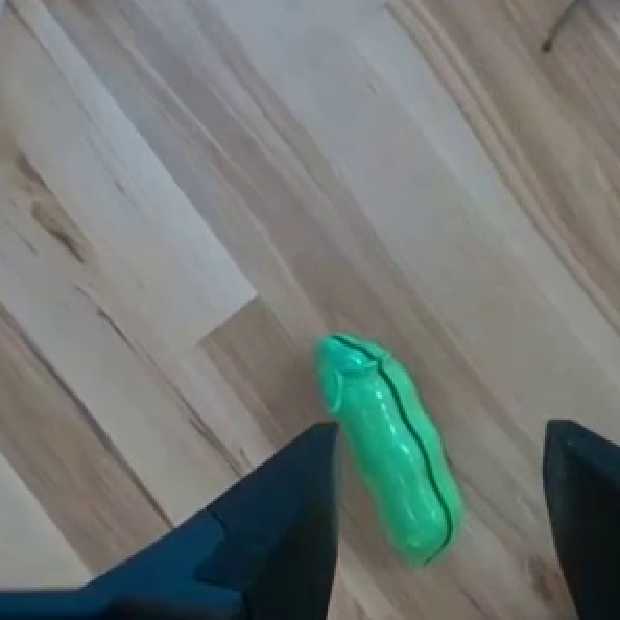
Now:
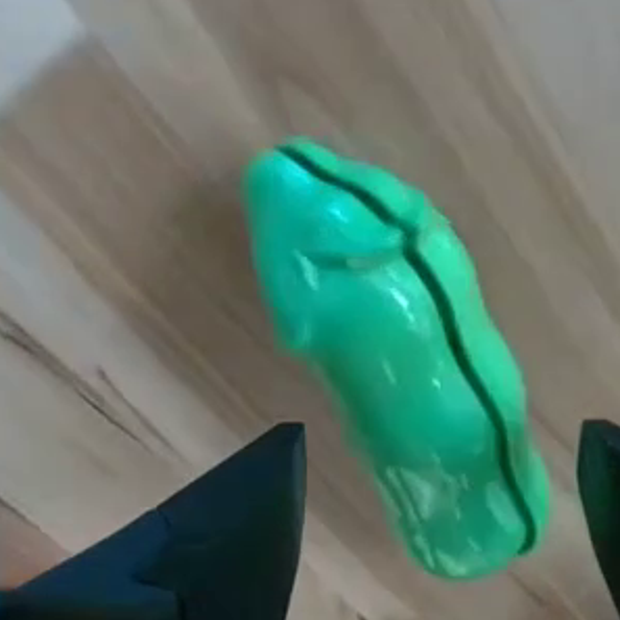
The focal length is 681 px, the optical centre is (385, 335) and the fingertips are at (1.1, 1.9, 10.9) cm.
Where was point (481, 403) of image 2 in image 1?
[417, 444]
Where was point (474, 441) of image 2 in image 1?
[415, 464]
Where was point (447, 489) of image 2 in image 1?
[404, 495]
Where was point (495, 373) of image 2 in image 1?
[423, 429]
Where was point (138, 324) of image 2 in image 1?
[266, 428]
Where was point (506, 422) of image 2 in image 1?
[429, 453]
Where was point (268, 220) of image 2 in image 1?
[324, 363]
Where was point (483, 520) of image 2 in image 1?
[422, 514]
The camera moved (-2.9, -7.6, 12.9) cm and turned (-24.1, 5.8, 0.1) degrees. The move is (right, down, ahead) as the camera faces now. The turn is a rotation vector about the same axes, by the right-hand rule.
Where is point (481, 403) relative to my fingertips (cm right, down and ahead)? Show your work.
In image 1: (417, 444)
Lens distortion: small
Corrected for the turn = (417, 444) rotated by (24.1, -5.8, -0.1) degrees = (347, 152)
Shift in y = 152 - 403 = -251 px
Pixels from centre = 152 - 335 = -183 px
Depth = (focal length · move down - pixels from centre · move ahead) / shift = (681 · (-7.6) - (-183) · 12.9) / (-251) = (-5175.6 - (-2360.7)) / (-251) = -2814.9 / (-251) = 11.2 cm
Right of the camera = (x - centre x) · depth / focal length = (481 - 385) · 11.2 / 681 = 1.6 cm
Down from the camera = (y - centre y) · depth / focal length = (403 - 335) · 11.2 / 681 = 1.1 cm
From the fingertips = (right, down, depth) - fingertips = (1.6, 1.1, 11.2) - (1.1, 1.9, 10.9) = (0.5, -0.8, 0.3) cm
Between the fingers? maybe
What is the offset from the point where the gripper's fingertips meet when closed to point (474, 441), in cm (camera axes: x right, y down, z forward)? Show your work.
In image 1: (415, 464)
Lens distortion: small
Corrected for the turn = (415, 464) rotated by (24.1, -5.8, -0.1) degrees = (345, 173)
Shift in y = 173 - 441 = -268 px
Pixels from centre = 173 - 335 = -162 px
Depth = (focal length · move down - pixels from centre · move ahead) / shift = (681 · (-7.6) - (-162) · 12.9) / (-268) = (-5175.6 - (-2089.8)) / (-268) = -3085.8 / (-268) = 11.5 cm
Right of the camera = (x - centre x) · depth / focal length = (474 - 385) · 11.5 / 681 = 1.5 cm
Down from the camera = (y - centre y) · depth / focal length = (441 - 335) · 11.5 / 681 = 1.8 cm
From the fingertips = (right, down, depth) - fingertips = (1.5, 1.8, 11.5) - (1.1, 1.9, 10.9) = (0.4, -0.1, 0.6) cm
Between the fingers? maybe
